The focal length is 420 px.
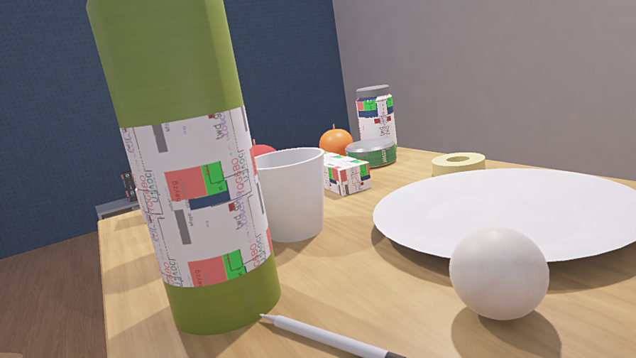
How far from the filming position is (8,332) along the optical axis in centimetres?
220.3

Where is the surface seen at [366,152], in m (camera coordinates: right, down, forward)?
(0.078, -0.043, 0.670)

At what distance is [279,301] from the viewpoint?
333 millimetres

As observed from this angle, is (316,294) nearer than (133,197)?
Yes

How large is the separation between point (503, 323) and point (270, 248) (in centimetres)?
17.2

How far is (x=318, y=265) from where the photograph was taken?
1.257 ft

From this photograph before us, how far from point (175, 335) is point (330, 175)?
0.326m

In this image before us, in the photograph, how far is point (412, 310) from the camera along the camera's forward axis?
0.294 meters

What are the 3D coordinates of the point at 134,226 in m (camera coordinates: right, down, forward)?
(-0.255, 0.067, 0.581)

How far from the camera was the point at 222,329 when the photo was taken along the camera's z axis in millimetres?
302

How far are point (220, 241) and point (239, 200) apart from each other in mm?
31

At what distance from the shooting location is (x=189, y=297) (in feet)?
0.977

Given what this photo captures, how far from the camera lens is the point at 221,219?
28.6 cm

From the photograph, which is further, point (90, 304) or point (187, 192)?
point (90, 304)

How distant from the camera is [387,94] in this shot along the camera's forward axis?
74.3 cm

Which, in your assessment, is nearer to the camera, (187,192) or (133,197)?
(187,192)

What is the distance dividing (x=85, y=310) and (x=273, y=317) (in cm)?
243.3
